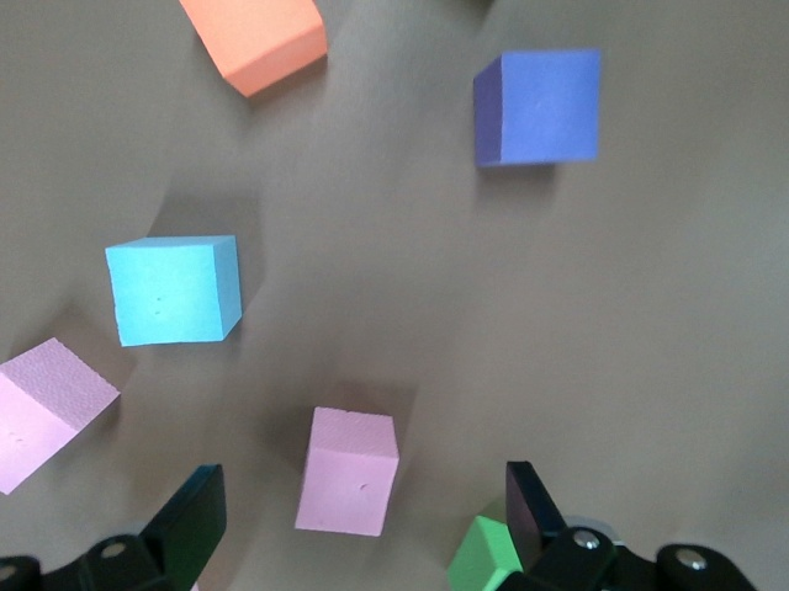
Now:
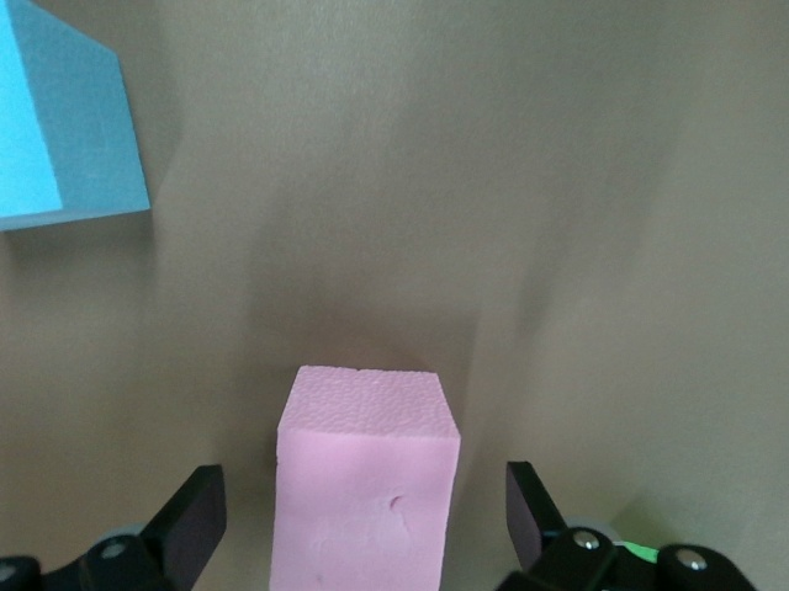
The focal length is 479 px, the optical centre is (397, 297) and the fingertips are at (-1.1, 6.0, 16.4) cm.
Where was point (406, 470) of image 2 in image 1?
[370, 472]
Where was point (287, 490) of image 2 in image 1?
[309, 477]
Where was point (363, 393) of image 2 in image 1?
[350, 428]
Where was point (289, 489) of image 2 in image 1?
[310, 477]
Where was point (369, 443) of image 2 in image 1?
[353, 458]
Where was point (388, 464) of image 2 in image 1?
[361, 468]
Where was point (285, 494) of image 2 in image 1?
[308, 479]
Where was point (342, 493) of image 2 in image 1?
[336, 480]
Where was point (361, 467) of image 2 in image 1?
[348, 469]
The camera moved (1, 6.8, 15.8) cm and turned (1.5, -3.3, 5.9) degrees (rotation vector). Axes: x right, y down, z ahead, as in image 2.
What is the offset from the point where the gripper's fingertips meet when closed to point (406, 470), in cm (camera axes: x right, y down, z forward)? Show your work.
In image 1: (370, 472)
Lens distortion: small
Corrected for the turn = (370, 472) rotated by (-1.5, 3.3, -5.9) degrees = (416, 487)
Disparity in y = 487 - 470 = 17 px
Pixels from centre = 487 - 297 = 190 px
Depth = (focal length · move down - pixels from centre · move ahead) / disparity = (479 · 6.8 - 190 · 15.8) / 17 = (3257.2 - 3002) / 17 = 255.2 / 17 = 15.0 cm
Right of the camera = (x - centre x) · depth / focal length = (406 - 397) · 15.0 / 479 = 0.3 cm
Down from the camera = (y - centre y) · depth / focal length = (470 - 297) · 15.0 / 479 = 5.4 cm
From the fingertips = (right, down, depth) - fingertips = (0.3, 5.4, 15.0) - (-1.1, 6.0, 16.4) = (1.4, -0.6, -1.4) cm
Between the fingers? yes
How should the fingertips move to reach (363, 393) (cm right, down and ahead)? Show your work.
In image 1: (350, 428)
Lens distortion: small
Corrected for the turn = (350, 428) rotated by (-1.5, 3.3, -5.9) degrees = (392, 444)
Disparity in y = 444 - 393 = 51 px
Pixels from centre = 444 - 297 = 147 px
Depth = (focal length · move down - pixels from centre · move ahead) / disparity = (479 · 6.8 - 147 · 15.8) / 51 = (3257.2 - 2322.6) / 51 = 934.6 / 51 = 18.3 cm
Right of the camera = (x - centre x) · depth / focal length = (363 - 397) · 18.3 / 479 = -1.3 cm
Down from the camera = (y - centre y) · depth / focal length = (393 - 297) · 18.3 / 479 = 3.7 cm
From the fingertips = (right, down, depth) - fingertips = (-1.3, 3.7, 18.3) - (-1.1, 6.0, 16.4) = (-0.2, -2.3, 1.9) cm
Between the fingers? no
